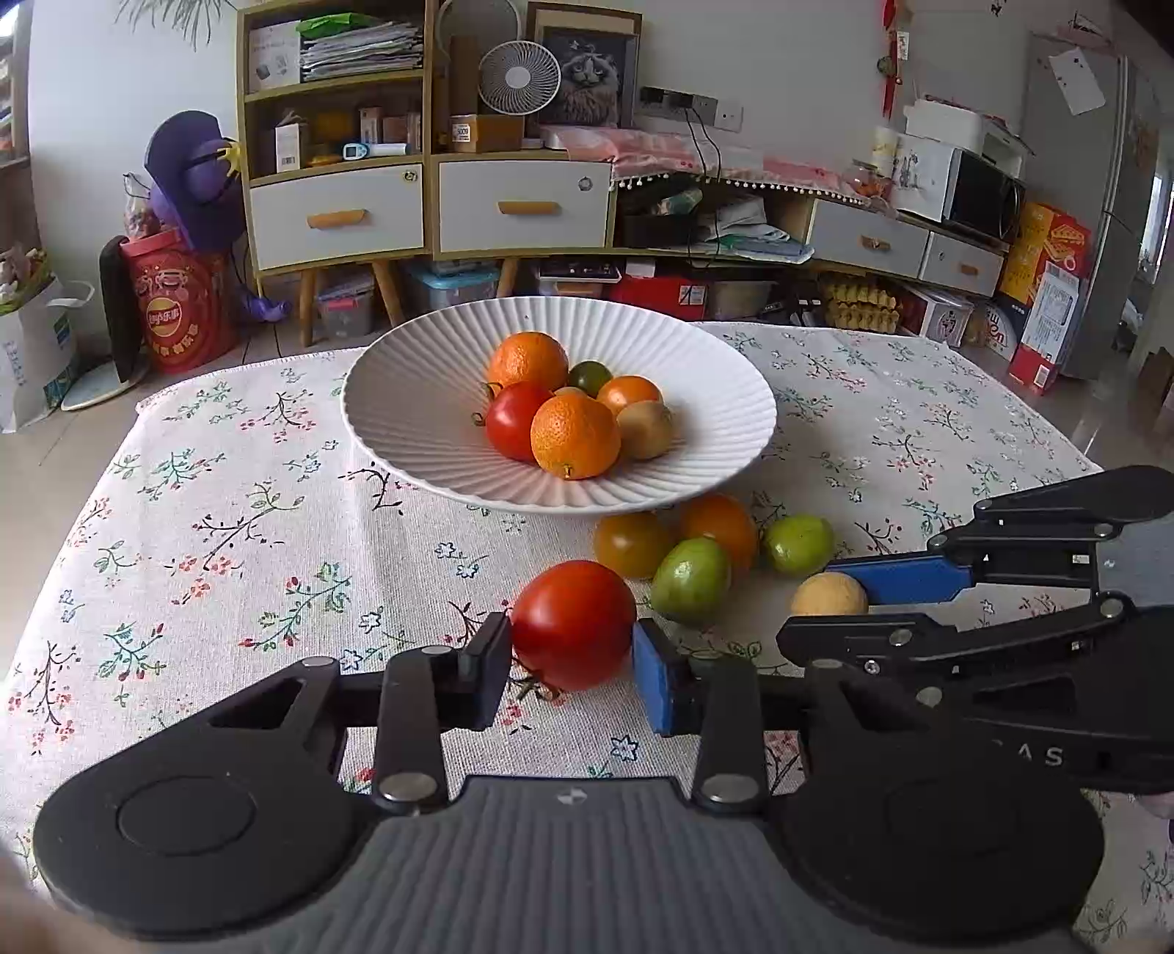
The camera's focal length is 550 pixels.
Q: What horizontal direction, left or right, takes the tan round fruit @ column 830, row 595 to the white ribbed bowl @ column 412, row 412 in this picture? Answer in JSON.
A: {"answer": "left"}
Q: In the image, should the red tomato @ column 574, row 624 move up or down to reach the white ribbed bowl @ column 412, row 412? Answer in JSON.
A: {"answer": "up"}
Q: Going by the image alone, is the tan round fruit @ column 830, row 595 on the right or the left of the red tomato @ column 574, row 624? Answer in JSON.
A: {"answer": "right"}
Q: In the wrist camera image, does the white ribbed bowl @ column 412, row 412 need to be moved right or left to be at the green fruit @ column 798, row 544? Answer in JSON.
A: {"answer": "right"}
